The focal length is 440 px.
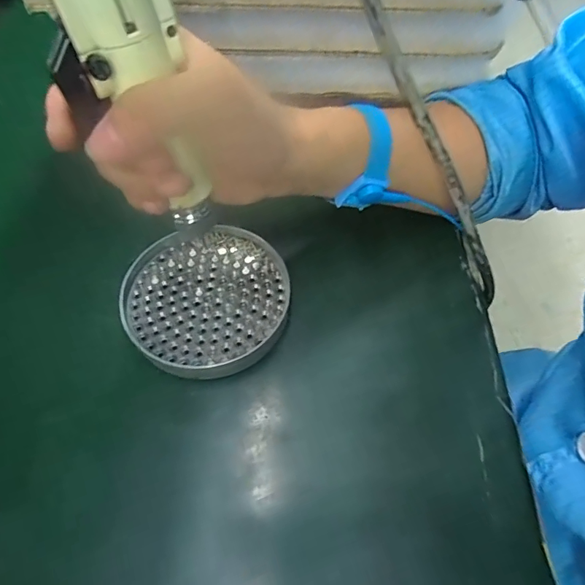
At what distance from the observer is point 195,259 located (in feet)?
1.097

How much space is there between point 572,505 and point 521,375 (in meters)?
0.167

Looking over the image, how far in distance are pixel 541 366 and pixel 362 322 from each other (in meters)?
0.220

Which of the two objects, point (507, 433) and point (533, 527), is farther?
point (507, 433)

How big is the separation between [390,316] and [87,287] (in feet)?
0.865

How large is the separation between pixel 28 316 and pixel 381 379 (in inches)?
11.39

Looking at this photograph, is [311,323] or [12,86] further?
[12,86]

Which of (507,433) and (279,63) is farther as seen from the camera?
(279,63)

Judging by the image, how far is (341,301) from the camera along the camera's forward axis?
1.106 ft

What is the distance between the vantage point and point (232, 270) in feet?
1.076

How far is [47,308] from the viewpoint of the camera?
0.375 metres

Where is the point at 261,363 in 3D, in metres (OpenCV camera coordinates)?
(-0.021, 0.049, 0.305)

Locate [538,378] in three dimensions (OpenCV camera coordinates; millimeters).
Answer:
(228, 80, 410)

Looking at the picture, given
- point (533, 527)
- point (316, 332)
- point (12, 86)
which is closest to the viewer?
point (533, 527)

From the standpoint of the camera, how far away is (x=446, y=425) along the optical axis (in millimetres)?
286

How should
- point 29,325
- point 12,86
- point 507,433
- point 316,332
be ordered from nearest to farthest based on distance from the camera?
point 507,433 → point 316,332 → point 29,325 → point 12,86

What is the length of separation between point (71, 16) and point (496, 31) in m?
0.293

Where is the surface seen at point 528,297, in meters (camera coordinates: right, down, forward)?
(0.640, 0.013, 1.200)

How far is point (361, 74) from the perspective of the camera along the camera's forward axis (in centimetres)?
34.8

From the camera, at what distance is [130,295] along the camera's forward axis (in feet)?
1.039

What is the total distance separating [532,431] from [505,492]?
10.6 cm

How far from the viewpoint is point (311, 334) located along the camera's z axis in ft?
1.068

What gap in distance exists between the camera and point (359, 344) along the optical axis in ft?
1.050
